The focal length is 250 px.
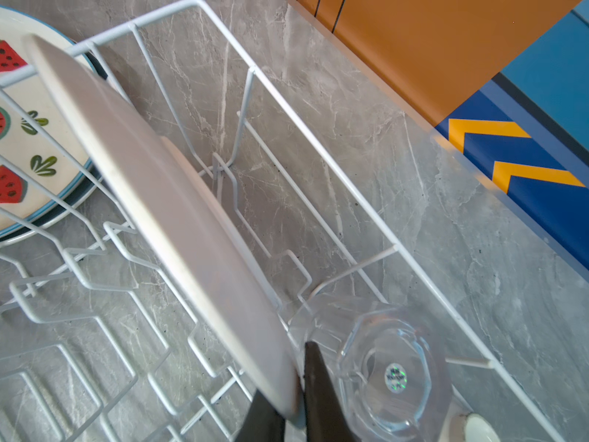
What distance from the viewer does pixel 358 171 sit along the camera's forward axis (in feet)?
0.965

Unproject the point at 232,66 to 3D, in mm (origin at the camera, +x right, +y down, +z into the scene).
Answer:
(-75, -173, 292)

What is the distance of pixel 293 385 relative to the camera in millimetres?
73

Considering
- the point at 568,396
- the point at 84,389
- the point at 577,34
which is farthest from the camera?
the point at 568,396

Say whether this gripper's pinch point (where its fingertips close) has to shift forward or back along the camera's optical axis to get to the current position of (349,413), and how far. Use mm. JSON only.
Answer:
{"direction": "forward", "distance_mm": 34}

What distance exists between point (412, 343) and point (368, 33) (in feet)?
1.199

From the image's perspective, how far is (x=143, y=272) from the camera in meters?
0.221

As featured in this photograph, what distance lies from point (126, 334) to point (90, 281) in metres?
0.053

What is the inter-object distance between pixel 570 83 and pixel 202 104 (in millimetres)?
378

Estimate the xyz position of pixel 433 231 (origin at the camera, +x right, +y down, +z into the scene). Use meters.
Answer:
(0.166, 0.011, 0.296)

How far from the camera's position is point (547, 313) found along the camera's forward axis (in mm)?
301

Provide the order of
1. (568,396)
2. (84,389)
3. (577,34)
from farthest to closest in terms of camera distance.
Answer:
(568,396) → (577,34) → (84,389)

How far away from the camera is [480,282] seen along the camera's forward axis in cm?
29.2

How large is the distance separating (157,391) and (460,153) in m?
0.449

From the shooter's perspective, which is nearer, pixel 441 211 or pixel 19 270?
pixel 19 270

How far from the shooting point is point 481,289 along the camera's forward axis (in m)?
0.290

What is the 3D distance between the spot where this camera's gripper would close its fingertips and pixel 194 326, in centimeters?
15.6

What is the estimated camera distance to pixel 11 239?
0.178 meters

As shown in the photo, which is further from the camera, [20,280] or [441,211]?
[441,211]

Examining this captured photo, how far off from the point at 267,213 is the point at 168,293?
0.113 meters

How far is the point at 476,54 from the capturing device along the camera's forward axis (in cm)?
27.5

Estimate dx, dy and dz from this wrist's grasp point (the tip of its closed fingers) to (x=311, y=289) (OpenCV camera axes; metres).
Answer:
(0.018, 0.015, 0.154)

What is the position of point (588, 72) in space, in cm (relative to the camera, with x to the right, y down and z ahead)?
(27.8, -13.2, 23.1)

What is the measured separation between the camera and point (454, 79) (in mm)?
306

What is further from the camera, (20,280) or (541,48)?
(541,48)

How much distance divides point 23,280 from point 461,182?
1.516 ft

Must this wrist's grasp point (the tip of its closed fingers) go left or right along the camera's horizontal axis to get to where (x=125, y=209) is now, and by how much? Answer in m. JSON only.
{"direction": "left", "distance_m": 0.036}
